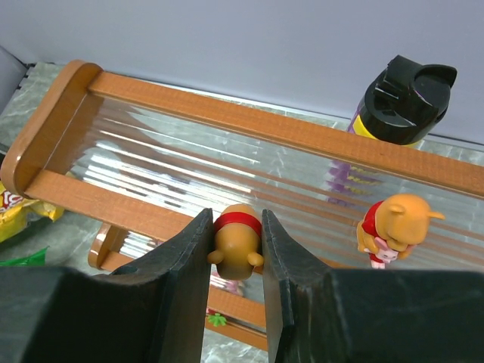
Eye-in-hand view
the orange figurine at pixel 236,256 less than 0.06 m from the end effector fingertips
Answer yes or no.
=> Yes
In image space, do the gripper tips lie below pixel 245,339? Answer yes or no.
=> No
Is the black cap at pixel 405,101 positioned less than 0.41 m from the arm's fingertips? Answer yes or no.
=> Yes
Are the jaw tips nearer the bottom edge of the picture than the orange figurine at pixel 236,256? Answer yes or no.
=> No
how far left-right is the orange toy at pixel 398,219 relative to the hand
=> Right: 0.074 m
